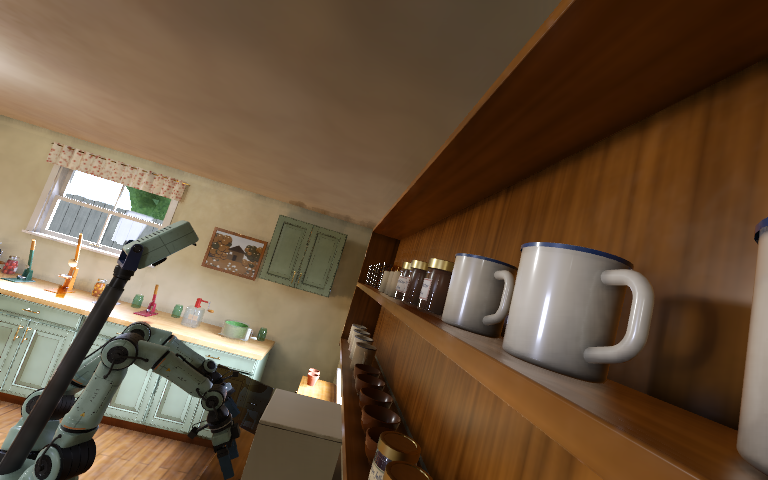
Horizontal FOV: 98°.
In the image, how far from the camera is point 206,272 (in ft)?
11.198

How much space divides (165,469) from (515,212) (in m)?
3.112

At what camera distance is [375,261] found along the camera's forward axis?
1798mm

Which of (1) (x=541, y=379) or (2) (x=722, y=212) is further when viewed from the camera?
(2) (x=722, y=212)

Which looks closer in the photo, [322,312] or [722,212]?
[722,212]

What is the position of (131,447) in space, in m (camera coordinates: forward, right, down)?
(2.567, -1.933, 1.589)

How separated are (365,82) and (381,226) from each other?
0.711 m

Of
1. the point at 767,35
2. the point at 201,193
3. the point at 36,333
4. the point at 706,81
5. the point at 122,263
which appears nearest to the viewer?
the point at 767,35

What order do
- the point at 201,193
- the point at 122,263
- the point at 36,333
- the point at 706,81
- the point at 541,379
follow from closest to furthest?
the point at 541,379 → the point at 706,81 → the point at 122,263 → the point at 36,333 → the point at 201,193

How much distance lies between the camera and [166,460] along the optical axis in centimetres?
253.8

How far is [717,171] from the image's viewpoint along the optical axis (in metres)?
0.277

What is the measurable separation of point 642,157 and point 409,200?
65.2 cm

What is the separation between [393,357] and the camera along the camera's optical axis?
3.877ft

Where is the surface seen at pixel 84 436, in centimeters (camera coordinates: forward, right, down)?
(96.0, -85.7, 56.2)

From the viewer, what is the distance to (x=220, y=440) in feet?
3.389

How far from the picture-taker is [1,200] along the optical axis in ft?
10.578

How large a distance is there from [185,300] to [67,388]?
7.755ft

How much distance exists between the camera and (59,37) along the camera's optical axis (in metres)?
1.253

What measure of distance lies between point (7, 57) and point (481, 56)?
2.281m

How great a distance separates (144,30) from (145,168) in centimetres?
293.2

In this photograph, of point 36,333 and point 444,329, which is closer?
point 444,329

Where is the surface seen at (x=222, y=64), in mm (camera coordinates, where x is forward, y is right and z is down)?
(1104, -532, -578)

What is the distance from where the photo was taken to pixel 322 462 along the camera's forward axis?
4.104 ft
